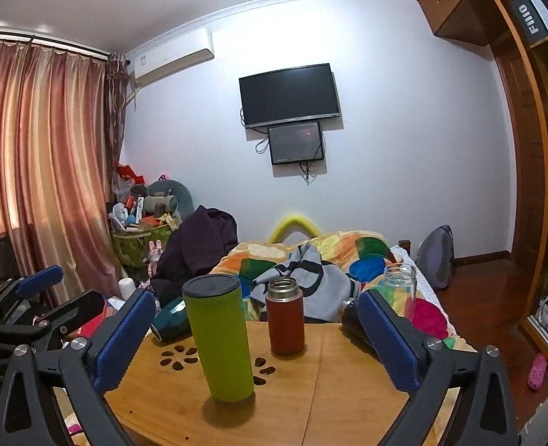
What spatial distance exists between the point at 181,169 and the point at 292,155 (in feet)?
3.318

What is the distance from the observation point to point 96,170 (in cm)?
172.1

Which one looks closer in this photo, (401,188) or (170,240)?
(170,240)

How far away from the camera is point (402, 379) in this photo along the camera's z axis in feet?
0.222

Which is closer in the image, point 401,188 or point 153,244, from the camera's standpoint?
point 153,244

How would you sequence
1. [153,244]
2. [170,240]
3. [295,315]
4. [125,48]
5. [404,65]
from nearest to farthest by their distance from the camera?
[295,315]
[170,240]
[153,244]
[404,65]
[125,48]

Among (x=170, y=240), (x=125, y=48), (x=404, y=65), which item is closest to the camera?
(x=170, y=240)

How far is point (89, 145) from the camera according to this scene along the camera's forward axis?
1.626 meters

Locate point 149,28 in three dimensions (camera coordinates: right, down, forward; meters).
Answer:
(-1.155, -1.910, 1.538)

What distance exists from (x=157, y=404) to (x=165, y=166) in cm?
216.7

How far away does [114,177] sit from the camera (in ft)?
6.361

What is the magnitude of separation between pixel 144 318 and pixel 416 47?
2.365 meters

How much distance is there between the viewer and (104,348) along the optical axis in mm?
63

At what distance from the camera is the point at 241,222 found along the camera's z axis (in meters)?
2.048

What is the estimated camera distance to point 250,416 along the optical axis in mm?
235

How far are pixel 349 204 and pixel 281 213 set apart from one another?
0.548 metres

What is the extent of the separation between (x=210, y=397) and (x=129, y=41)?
2.853 metres

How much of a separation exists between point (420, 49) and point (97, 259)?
3223 millimetres

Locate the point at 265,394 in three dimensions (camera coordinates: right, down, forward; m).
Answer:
(-0.006, 0.239, 0.277)

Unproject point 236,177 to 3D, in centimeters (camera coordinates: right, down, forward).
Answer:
(-30.5, -37.7, 196.5)

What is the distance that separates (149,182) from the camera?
2145 mm

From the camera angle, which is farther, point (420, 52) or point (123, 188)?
point (123, 188)

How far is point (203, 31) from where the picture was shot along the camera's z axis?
156.3cm
